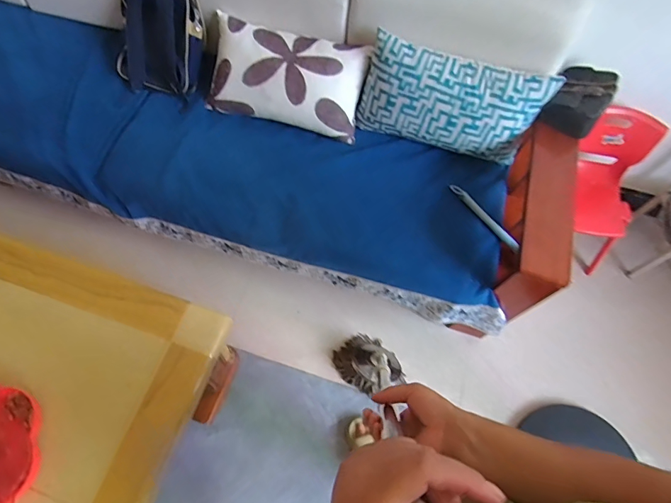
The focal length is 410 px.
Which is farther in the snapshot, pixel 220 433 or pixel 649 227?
pixel 649 227

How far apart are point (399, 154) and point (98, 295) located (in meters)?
0.891

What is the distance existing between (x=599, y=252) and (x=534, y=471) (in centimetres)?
145.5

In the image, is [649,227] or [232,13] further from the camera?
[649,227]

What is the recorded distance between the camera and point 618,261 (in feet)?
5.306

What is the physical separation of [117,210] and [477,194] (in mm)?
1092

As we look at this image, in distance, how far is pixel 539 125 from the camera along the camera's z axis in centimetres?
120.6

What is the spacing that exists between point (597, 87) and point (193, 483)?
5.203 feet

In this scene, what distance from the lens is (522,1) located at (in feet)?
3.599

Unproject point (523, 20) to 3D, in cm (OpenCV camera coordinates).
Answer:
(49.1, -60.8, 112.6)

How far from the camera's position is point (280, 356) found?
137.2cm

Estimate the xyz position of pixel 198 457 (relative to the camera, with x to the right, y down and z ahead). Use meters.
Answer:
(-0.413, 0.615, 1.171)

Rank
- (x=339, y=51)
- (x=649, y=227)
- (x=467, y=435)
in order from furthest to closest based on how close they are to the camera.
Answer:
(x=649, y=227)
(x=339, y=51)
(x=467, y=435)

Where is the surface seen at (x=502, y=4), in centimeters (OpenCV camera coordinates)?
(44.0, -65.6, 113.5)

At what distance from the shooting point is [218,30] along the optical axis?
4.097 feet

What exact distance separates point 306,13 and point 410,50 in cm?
37.3

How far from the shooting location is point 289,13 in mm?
1258

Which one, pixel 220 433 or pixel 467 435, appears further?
pixel 220 433

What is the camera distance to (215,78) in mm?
1245

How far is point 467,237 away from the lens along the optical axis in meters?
1.186

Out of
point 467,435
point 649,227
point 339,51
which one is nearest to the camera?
point 467,435

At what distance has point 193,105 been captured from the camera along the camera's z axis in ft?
4.209

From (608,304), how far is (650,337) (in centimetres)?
21.0
